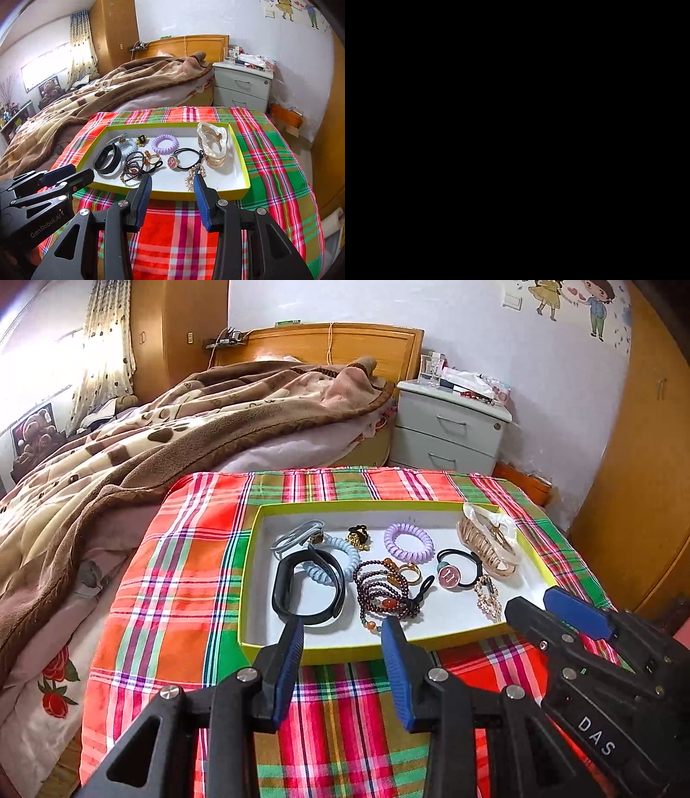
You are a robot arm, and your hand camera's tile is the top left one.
Nearer to camera: point (160, 49), or the plaid cloth at (269, 155)? the plaid cloth at (269, 155)
Point (188, 224) — depth? 146 mm
distance camera the grey nightstand at (243, 86) 676 mm
